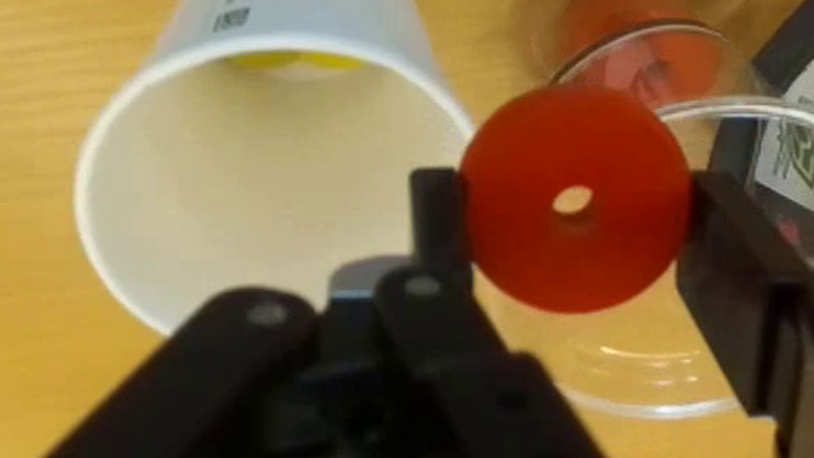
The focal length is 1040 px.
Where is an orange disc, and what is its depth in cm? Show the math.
Position in the image: (575, 169)
Edges: (575, 85), (575, 312)
Span in the image = 312 - 85 = 227 px
Actual span: about 3.5 cm
Depth = focal length * actual span / span in the image = 1040 * 3.5 / 227 = 16.0 cm
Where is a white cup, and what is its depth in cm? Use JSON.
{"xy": [260, 141], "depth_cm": 29.9}
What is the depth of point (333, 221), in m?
0.275
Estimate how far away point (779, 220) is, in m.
0.305
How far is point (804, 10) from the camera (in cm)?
31.7
